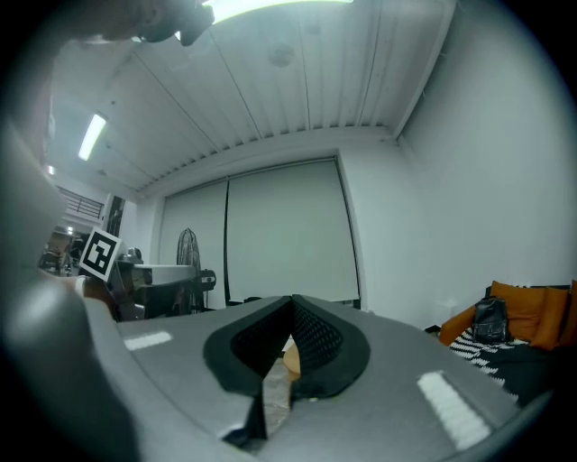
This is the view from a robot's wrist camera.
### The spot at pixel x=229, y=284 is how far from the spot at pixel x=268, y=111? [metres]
roughly 2.31 m

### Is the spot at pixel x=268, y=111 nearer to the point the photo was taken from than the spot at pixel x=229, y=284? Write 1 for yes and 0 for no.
1

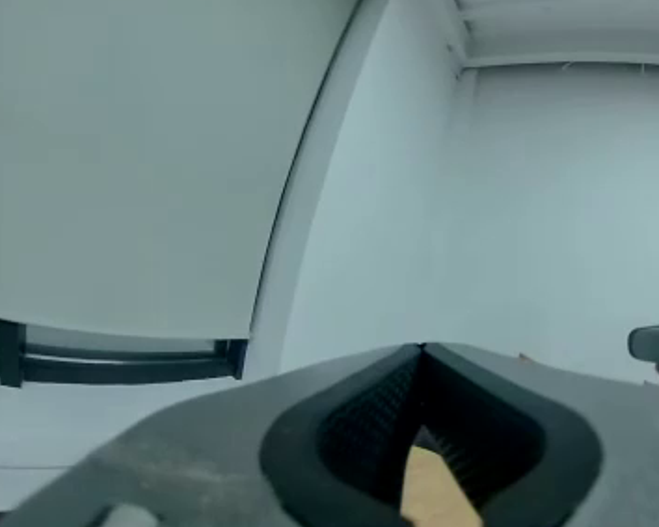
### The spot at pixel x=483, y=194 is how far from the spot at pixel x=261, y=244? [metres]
roughly 1.40 m

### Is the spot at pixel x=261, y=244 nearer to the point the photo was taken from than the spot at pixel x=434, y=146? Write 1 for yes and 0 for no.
1

